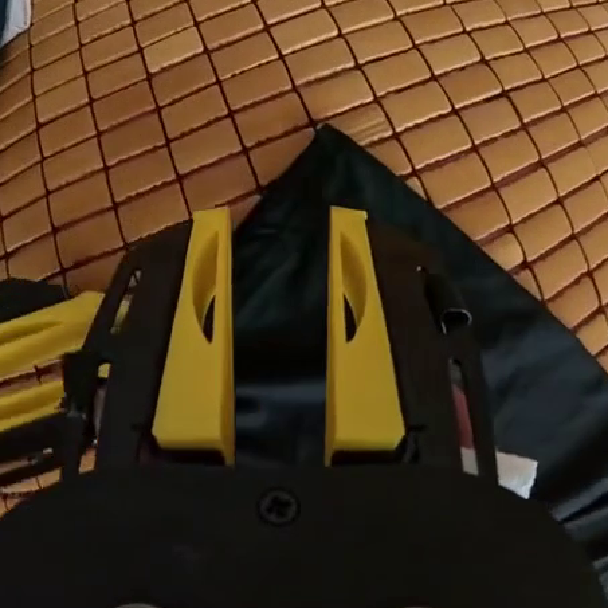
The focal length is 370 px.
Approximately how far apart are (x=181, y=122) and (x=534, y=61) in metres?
0.21

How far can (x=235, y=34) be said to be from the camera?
0.16m

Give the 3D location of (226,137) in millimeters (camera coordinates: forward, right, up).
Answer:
(163, -37, 78)

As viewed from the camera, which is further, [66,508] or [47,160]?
[47,160]

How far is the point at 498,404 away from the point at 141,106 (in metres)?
0.23

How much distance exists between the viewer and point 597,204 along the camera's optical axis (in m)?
0.17

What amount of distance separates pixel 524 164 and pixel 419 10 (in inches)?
4.16

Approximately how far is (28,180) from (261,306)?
0.14 m

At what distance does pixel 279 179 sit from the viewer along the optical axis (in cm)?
16.4

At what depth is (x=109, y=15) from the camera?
0.511 feet

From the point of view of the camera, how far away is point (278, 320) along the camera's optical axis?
0.17 m

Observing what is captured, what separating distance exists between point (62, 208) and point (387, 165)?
0.16 m

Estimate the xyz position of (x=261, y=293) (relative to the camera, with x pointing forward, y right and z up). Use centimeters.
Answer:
(16.7, -1.9, 0.5)

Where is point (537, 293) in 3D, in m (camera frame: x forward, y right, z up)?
(0.174, 0.119, 0.000)

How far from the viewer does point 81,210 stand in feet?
0.53

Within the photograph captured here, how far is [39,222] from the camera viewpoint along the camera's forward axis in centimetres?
16.2

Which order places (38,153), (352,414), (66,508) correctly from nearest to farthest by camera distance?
1. (66,508)
2. (352,414)
3. (38,153)

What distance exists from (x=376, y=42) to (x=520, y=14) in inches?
4.16

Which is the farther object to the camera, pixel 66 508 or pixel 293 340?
pixel 293 340

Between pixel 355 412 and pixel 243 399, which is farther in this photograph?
pixel 243 399

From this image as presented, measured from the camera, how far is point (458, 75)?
166 millimetres

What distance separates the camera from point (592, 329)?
17.3 cm

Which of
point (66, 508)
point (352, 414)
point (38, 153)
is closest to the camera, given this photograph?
point (66, 508)
